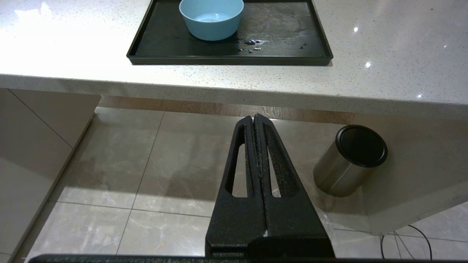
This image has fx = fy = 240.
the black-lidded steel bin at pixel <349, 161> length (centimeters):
37
